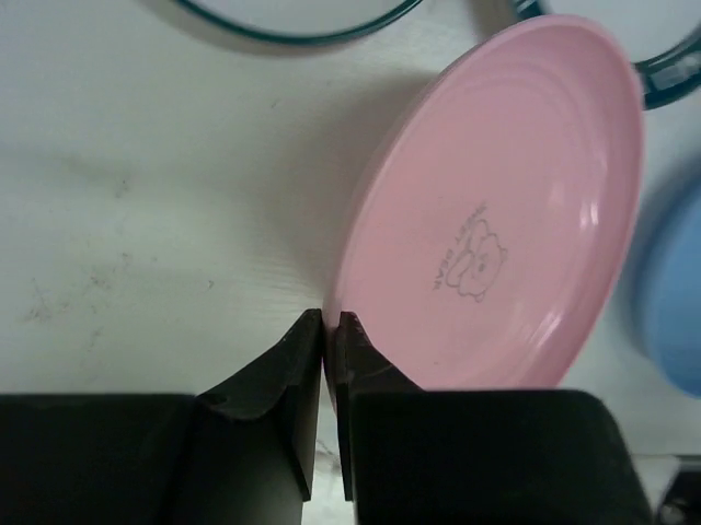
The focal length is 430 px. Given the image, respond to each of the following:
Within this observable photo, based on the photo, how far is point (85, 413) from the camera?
3.2 cm

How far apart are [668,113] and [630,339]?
16.0 centimetres

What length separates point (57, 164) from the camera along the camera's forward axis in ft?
0.634

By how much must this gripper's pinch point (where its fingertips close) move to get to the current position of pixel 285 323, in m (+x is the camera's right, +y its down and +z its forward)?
(-0.033, 0.015, 0.097)

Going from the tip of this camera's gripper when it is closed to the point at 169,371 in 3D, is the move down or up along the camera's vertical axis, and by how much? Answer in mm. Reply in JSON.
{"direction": "down", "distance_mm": 42}

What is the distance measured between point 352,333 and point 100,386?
190mm

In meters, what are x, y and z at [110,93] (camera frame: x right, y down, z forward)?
(-0.108, -0.078, 0.189)

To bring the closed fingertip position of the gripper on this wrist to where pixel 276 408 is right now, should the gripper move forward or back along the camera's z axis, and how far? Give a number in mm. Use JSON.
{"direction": "back", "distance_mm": 89}

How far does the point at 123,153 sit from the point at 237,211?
0.189 ft

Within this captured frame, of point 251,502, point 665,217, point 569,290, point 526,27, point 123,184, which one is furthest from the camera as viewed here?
point 665,217

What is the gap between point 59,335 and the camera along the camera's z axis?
21.9 cm

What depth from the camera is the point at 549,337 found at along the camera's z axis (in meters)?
0.232

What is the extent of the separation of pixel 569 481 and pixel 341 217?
0.209 metres

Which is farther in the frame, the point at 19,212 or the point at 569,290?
the point at 569,290

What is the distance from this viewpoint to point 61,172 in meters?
0.195

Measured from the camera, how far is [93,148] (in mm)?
194

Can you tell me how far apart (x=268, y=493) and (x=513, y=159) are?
165mm

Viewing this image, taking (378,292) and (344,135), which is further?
(344,135)

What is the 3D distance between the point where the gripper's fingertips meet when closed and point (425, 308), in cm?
4.8

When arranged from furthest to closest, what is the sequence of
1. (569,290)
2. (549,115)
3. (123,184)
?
(569,290) > (123,184) > (549,115)

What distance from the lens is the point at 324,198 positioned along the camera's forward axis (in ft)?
0.746

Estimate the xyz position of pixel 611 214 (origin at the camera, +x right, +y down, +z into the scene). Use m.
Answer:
(0.135, -0.028, 0.222)

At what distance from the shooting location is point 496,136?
171mm

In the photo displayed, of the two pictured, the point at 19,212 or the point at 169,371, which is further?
the point at 169,371

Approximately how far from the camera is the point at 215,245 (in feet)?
0.729

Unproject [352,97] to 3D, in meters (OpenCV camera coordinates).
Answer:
(-0.001, -0.086, 0.214)

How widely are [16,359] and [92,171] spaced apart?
10.8cm
